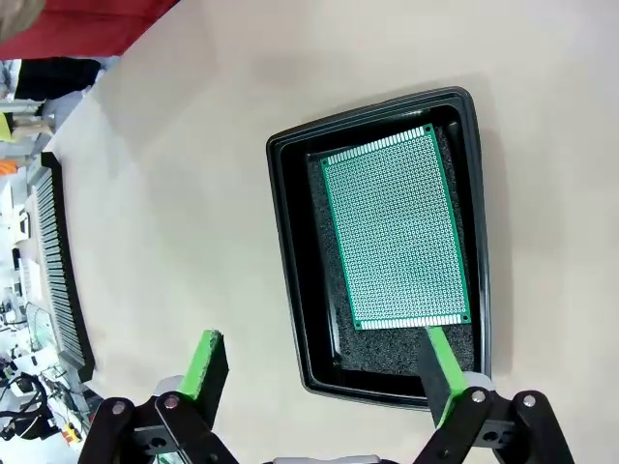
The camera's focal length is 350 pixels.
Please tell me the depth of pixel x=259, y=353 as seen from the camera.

~311 mm

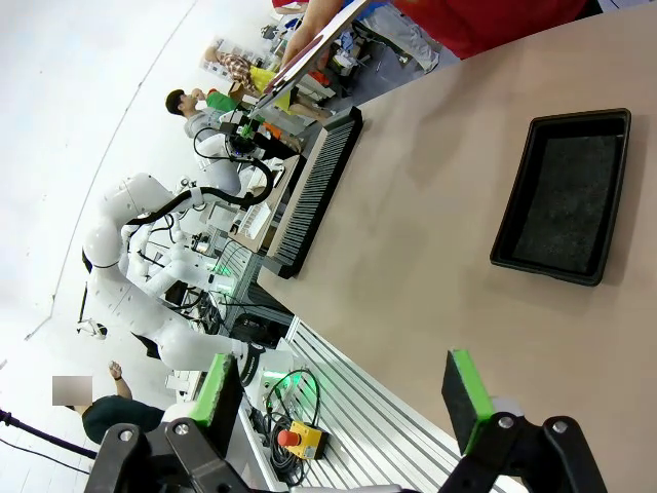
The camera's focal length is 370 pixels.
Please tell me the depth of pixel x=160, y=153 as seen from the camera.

~4737 mm

